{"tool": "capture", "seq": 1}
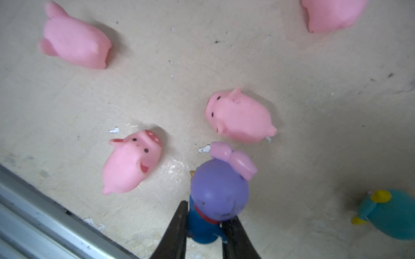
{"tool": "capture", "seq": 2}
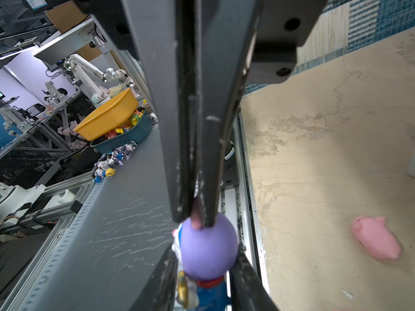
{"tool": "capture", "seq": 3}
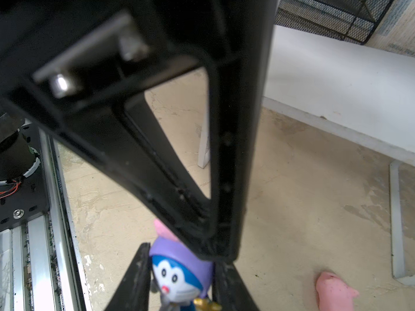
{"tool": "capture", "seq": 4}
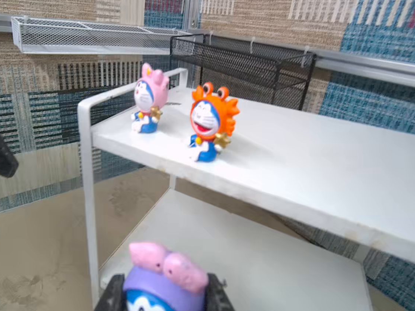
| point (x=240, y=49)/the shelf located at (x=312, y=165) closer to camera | The shelf located at (x=312, y=165). |
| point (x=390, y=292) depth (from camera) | 580 millimeters. |
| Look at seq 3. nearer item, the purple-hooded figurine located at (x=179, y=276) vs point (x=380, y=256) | The purple-hooded figurine located at (x=179, y=276). |
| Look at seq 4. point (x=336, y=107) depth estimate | 581 millimeters. |
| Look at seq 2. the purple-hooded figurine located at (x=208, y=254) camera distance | 68 millimeters. |
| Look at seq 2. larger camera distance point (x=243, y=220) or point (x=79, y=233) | Point (x=79, y=233). |
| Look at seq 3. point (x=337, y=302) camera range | 238 millimeters. |
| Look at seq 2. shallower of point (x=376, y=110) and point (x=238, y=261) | Point (x=238, y=261). |
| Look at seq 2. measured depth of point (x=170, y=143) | 58 millimeters. |
